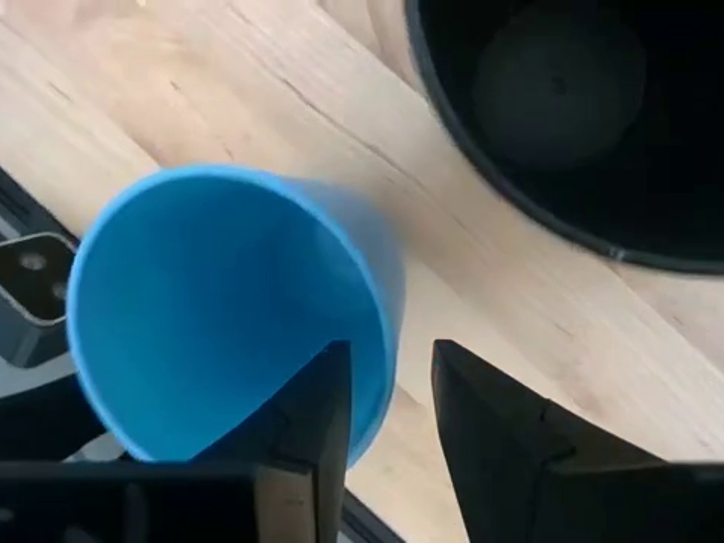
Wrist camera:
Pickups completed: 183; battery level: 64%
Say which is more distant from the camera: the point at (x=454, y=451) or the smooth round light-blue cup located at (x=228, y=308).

the smooth round light-blue cup located at (x=228, y=308)

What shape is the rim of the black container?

The rim of the black container is round.

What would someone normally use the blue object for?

It is normally used for holding a drink.

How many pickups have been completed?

183 pickups have been completed.

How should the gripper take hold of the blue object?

Pinch its rim gently.

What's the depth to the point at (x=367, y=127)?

18.9 cm

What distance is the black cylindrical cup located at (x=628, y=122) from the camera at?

17.0 cm

